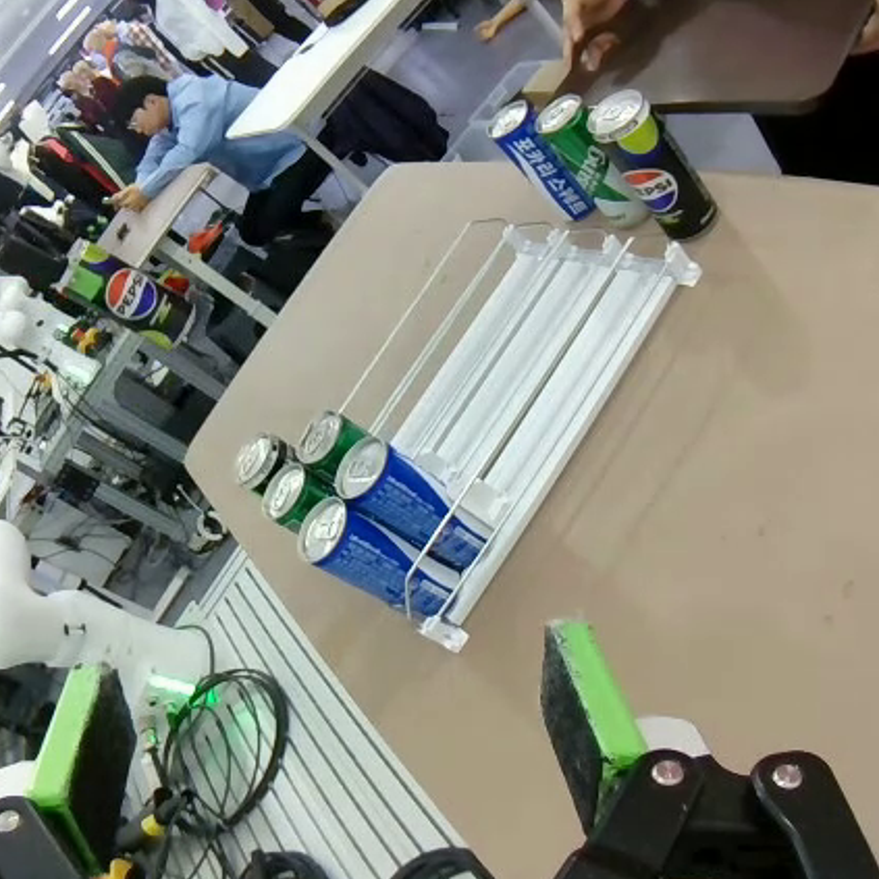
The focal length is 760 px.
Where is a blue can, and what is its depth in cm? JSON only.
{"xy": [343, 545], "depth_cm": 53.1}
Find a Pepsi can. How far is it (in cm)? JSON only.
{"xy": [653, 167], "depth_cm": 56.3}
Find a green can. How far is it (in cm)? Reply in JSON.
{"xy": [562, 123], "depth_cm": 62.8}
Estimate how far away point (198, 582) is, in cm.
282.8
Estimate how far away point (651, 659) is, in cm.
46.4
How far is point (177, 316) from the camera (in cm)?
72.1
